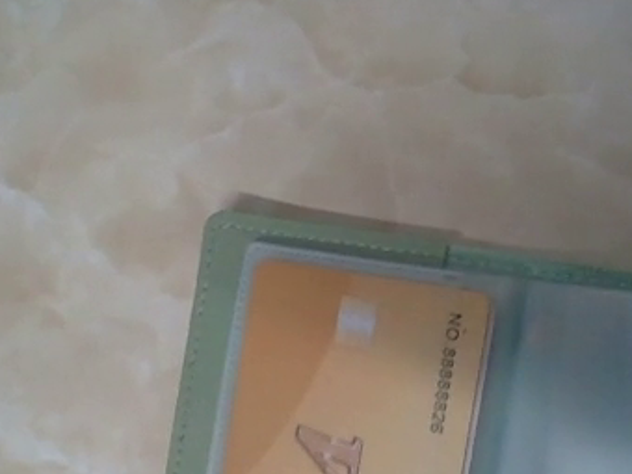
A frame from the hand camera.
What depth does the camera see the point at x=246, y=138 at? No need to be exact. 18 centimetres
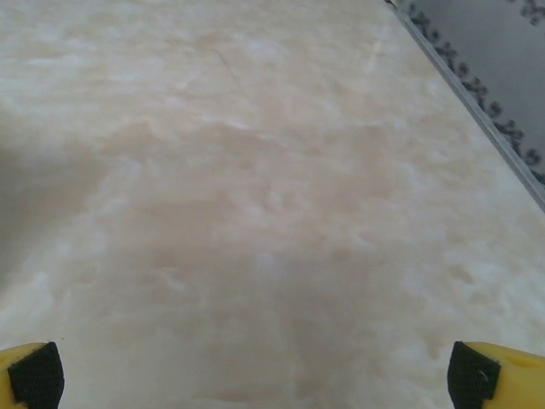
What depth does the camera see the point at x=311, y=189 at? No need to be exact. 25 centimetres
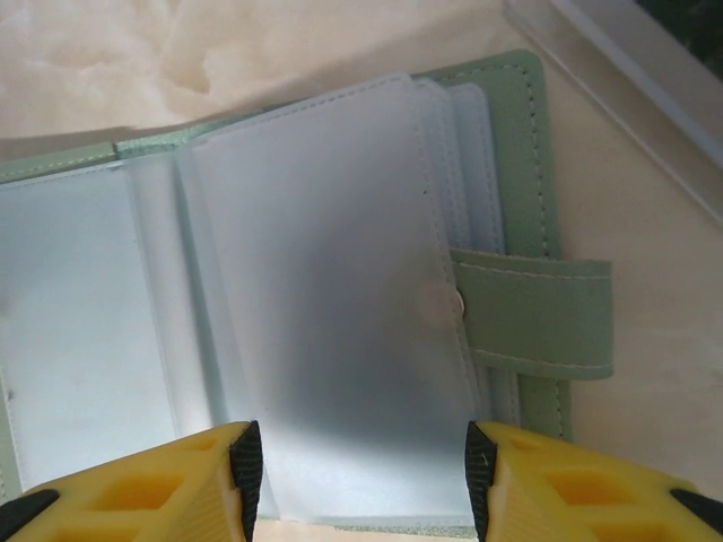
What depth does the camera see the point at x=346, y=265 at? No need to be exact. 9 centimetres
